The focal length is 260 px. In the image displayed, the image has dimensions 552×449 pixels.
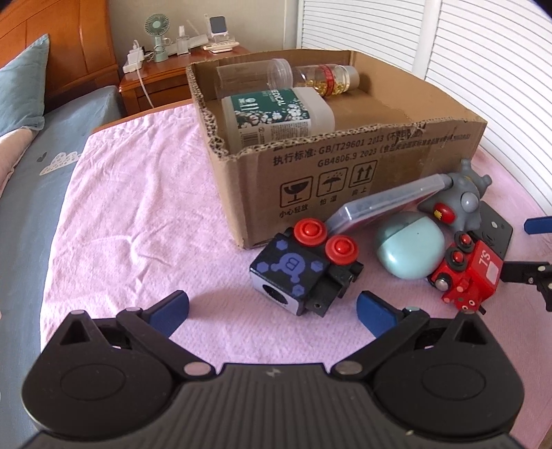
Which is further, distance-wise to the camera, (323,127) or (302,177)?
(323,127)

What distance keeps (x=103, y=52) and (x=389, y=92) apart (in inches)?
37.91

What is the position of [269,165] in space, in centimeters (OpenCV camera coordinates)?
(-0.2, -3.3, 12.3)

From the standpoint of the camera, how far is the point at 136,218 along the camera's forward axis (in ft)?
0.635

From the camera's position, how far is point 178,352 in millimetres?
66

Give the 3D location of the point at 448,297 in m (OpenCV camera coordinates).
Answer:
(0.118, 0.044, 0.140)

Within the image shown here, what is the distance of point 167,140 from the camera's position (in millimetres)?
263

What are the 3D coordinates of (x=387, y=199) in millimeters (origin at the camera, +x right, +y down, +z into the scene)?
(65, -19, 135)

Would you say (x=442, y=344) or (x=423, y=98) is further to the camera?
(x=423, y=98)

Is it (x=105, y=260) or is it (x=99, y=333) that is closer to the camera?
(x=99, y=333)

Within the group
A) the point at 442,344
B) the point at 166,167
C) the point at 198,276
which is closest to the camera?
the point at 442,344

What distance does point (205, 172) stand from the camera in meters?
0.228

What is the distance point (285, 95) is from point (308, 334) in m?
0.183

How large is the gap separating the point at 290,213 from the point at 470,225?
150 millimetres

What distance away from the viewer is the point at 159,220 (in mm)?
190

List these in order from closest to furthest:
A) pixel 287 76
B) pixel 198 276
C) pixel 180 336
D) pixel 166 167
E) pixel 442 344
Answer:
pixel 442 344 < pixel 180 336 < pixel 198 276 < pixel 166 167 < pixel 287 76

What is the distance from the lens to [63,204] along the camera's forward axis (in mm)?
207

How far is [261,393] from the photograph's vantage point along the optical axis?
5.0cm

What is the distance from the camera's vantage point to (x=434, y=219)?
0.195m

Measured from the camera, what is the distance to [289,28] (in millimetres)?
970

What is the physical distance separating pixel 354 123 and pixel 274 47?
1.132 metres

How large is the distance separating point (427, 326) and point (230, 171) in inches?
4.31

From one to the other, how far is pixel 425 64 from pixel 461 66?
10.8cm
